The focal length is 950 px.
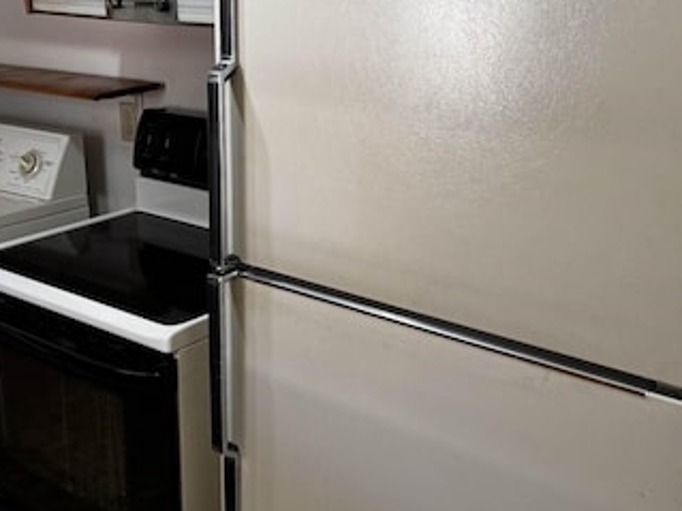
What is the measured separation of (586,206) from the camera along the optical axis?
47.2 inches

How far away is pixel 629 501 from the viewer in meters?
1.27

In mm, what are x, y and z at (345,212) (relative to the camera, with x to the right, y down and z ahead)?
(6, -65, 1430)

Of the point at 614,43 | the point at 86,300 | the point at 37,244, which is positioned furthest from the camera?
the point at 37,244

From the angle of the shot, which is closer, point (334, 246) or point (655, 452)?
point (655, 452)

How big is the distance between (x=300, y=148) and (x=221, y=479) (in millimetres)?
680

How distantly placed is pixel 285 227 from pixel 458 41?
1.43 feet

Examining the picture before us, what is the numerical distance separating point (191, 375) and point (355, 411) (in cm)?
47

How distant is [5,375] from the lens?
2.24 metres

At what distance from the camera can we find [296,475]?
1638 mm

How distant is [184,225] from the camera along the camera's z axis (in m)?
2.54

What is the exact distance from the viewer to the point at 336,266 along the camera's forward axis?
1.47m

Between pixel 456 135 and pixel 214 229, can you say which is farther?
pixel 214 229

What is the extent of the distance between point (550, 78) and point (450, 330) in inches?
15.3

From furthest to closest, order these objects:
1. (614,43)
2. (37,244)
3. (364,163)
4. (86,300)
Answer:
(37,244), (86,300), (364,163), (614,43)

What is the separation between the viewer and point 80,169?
8.92 feet

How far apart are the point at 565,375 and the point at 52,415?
1306mm

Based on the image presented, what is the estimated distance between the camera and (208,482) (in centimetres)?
197

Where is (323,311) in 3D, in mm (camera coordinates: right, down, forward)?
(-28, 86, 1499)

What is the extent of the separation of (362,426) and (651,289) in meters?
0.53

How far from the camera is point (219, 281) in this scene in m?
1.59

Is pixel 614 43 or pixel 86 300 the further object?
pixel 86 300

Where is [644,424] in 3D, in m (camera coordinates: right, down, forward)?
(0.38, 0.21, 1.22)
